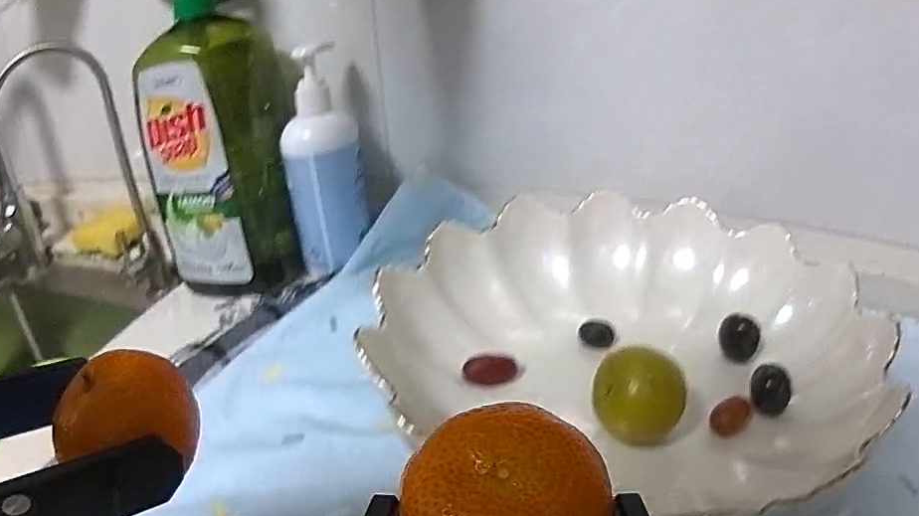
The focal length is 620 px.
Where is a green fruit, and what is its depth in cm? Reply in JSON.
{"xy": [637, 394], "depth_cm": 28.6}
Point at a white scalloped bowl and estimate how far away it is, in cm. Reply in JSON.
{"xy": [515, 285], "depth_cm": 40.9}
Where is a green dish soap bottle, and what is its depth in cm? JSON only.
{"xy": [211, 84], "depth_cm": 36.6}
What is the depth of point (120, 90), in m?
0.525
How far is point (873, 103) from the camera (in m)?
0.336
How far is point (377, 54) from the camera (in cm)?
43.0
